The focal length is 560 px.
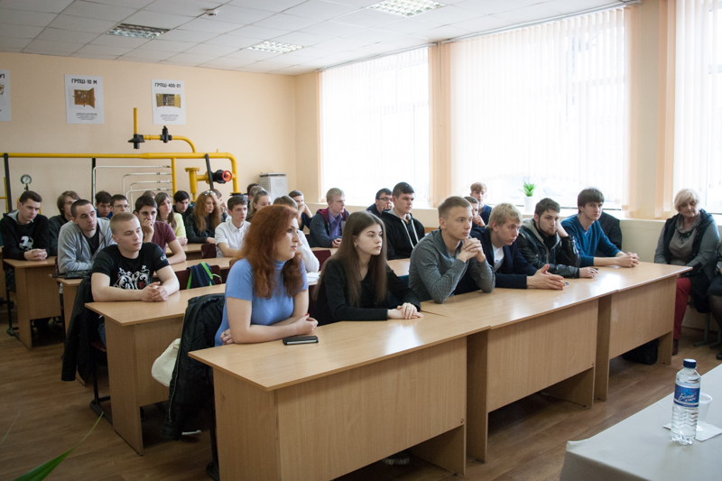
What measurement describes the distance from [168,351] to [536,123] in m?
5.17

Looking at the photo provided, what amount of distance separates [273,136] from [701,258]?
709 cm

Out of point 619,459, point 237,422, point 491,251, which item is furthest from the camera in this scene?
point 491,251

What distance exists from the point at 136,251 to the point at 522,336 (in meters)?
2.29

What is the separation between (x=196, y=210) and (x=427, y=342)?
4661mm

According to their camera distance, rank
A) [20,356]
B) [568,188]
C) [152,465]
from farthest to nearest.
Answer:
[568,188], [20,356], [152,465]

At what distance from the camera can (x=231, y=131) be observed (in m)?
9.37

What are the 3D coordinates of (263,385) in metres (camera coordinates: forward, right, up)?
(1.86, -0.32, -0.48)

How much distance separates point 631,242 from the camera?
560 centimetres

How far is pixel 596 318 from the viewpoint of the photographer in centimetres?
345

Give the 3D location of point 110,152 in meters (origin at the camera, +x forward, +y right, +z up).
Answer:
(8.22, -3.68, 1.30)

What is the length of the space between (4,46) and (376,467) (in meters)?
7.24

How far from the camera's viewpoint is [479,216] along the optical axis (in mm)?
6227

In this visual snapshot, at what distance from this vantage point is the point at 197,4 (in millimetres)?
5633

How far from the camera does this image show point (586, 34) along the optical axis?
19.6 ft

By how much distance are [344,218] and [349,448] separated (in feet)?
15.2

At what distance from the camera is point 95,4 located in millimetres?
5543

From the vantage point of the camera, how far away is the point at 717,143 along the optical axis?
5113mm

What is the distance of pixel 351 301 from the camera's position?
289 centimetres

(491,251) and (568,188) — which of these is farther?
(568,188)

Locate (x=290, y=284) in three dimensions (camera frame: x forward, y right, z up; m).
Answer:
(2.61, -0.33, -0.21)

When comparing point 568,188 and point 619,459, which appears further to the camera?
point 568,188

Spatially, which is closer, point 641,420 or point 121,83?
point 641,420
